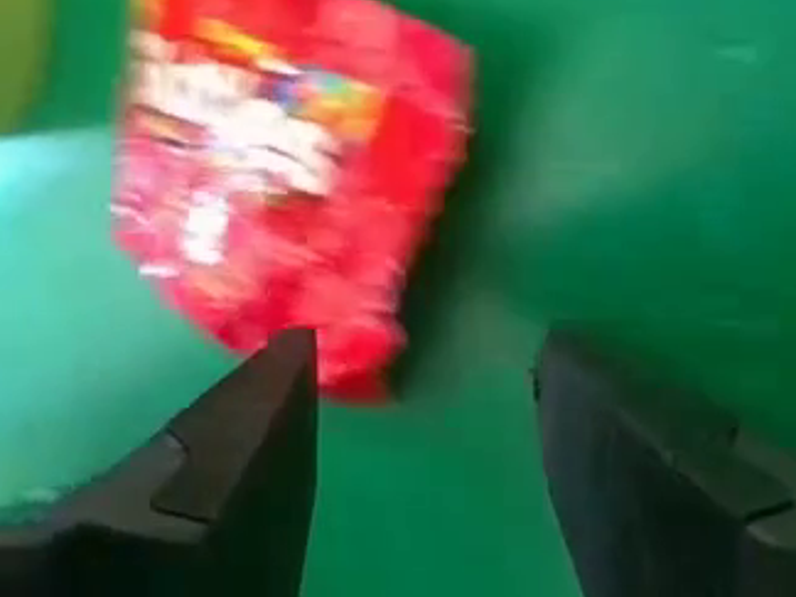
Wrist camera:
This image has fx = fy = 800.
### Need to align with the red packet at pixel (286,148): what's my horizontal and vertical correction?
1) right: 0.9 inches; up: 0.9 inches
2) left: 0.9 inches; down: 0.9 inches
3) left: 0.9 inches; up: 0.9 inches
4) right: 0.9 inches; down: 0.9 inches
3

### How far ahead of your fingertips is the red packet at pixel (286,148), counting only the way the gripper faces?
1) 0.9 inches
2) 1.6 inches
1

